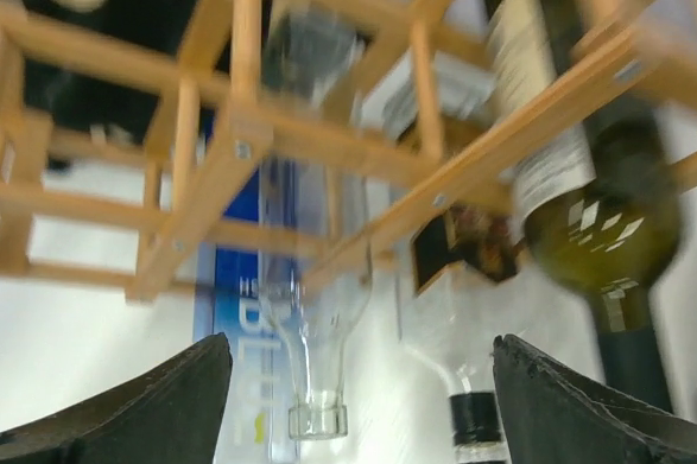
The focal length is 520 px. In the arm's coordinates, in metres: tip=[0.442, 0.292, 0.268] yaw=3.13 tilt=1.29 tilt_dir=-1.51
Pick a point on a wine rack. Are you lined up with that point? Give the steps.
Wine rack: pixel (635, 58)
Where the gripper would land if it went straight down: (439, 435)
Error right in the image: about 0.094 m
Error up in the image: about 0.097 m
Image right, in the arm's axes = (cos(yaw), sin(yaw)) = (cos(3.13), sin(3.13)) = (-1.000, 0.012)
Image up, in the arm's axes = (-sin(yaw), cos(yaw)) = (-0.012, -1.000)
Move = error right * image right + error up * image up = 0.094 * (-1.000, 0.012) + 0.097 * (-0.012, -1.000) = (-0.095, -0.096) m
Goal = tip + move = (0.442, 0.292) + (-0.095, -0.096) = (0.347, 0.196) m
Length of the move = sqrt((-0.095)^2 + (-0.096)^2) = 0.135 m
Lined up (within 0.02 m)? 0.135 >= 0.02, so no
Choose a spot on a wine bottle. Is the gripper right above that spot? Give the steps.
Wine bottle: pixel (596, 196)
Where the gripper would land if it went straight down: (439, 435)
Error right in the image: about 0.086 m
Error up in the image: about 0.075 m
Image right, in the arm's axes = (cos(yaw), sin(yaw)) = (cos(3.13), sin(3.13)) = (-1.000, 0.012)
Image up, in the arm's axes = (-sin(yaw), cos(yaw)) = (-0.012, -1.000)
Move = error right * image right + error up * image up = 0.086 * (-1.000, 0.012) + 0.075 * (-0.012, -1.000) = (-0.087, -0.074) m
Goal = tip + move = (0.442, 0.292) + (-0.087, -0.074) = (0.355, 0.218) m
Length of the move = sqrt((-0.087)^2 + (-0.074)^2) = 0.114 m
Lined up (within 0.02 m)? 0.114 >= 0.02, so no
